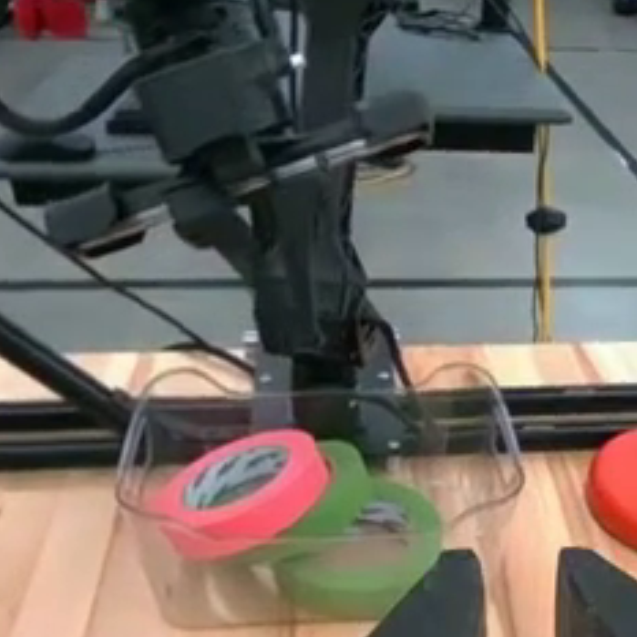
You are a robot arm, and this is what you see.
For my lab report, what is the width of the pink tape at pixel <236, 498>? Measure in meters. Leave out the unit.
0.115
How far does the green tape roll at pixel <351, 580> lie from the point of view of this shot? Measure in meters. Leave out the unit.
0.581
